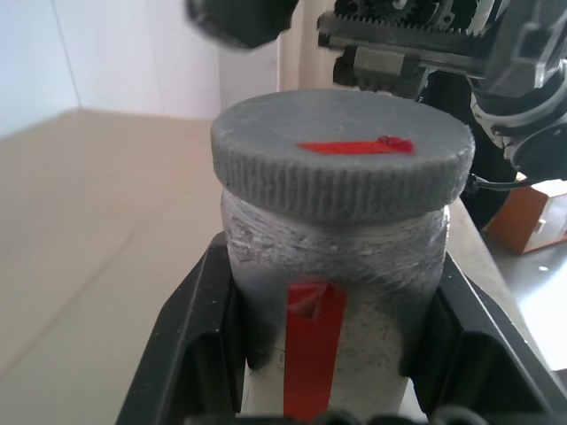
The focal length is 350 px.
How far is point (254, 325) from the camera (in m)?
0.07
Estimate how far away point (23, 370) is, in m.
0.24
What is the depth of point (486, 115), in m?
0.27
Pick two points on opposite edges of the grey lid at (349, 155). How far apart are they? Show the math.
Physical size: about 4.3 cm
Edge pixels: (212, 153), (472, 157)
Size in pixels = sqrt((472 - 212)^2 + (157 - 153)^2) = 260 px
